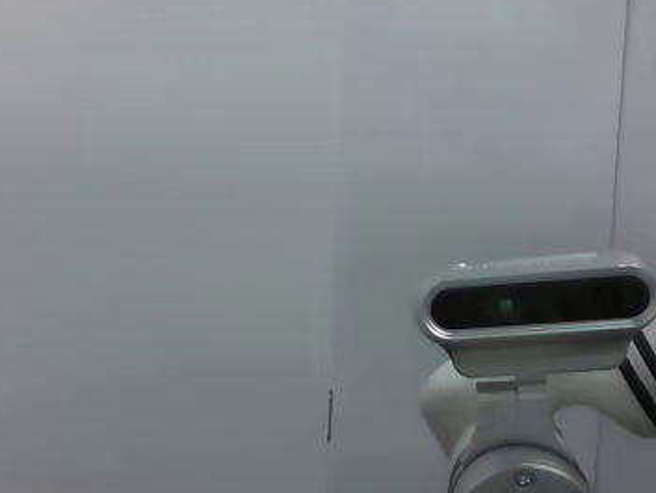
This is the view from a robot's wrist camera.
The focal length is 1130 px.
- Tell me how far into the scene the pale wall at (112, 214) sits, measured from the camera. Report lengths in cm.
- 83.1 centimeters
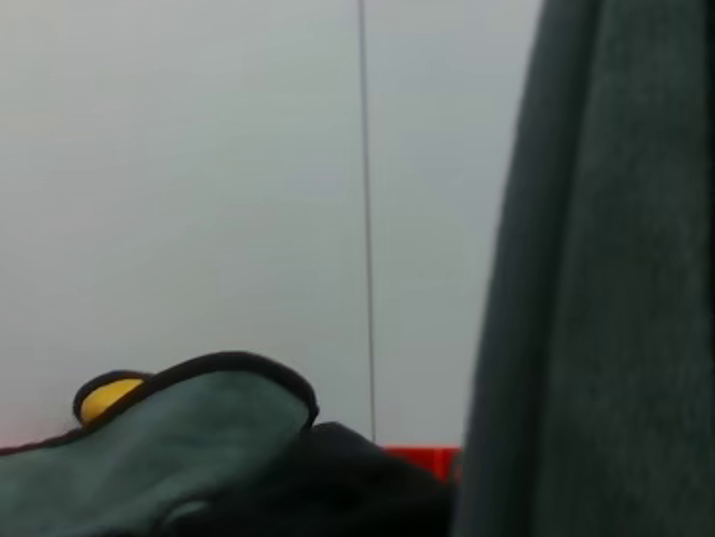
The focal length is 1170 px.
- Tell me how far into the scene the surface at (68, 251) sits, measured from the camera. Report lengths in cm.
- 49.9 centimeters
